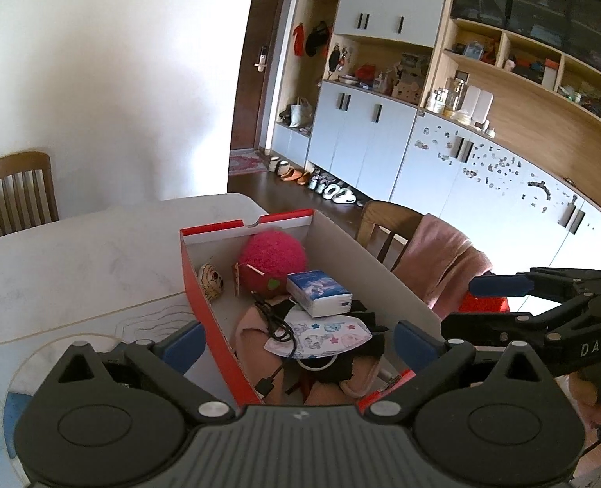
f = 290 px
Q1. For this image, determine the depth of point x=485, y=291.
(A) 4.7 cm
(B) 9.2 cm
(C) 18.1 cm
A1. (C)

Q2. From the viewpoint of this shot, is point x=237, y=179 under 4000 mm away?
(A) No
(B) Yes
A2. (B)

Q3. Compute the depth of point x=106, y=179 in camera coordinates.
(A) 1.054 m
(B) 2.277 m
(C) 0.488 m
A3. (A)

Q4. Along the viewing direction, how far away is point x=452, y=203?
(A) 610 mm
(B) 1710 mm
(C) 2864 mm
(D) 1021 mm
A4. (B)

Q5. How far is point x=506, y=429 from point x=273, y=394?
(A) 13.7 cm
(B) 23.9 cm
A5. (B)

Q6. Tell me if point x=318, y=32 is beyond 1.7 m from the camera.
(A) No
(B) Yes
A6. (B)

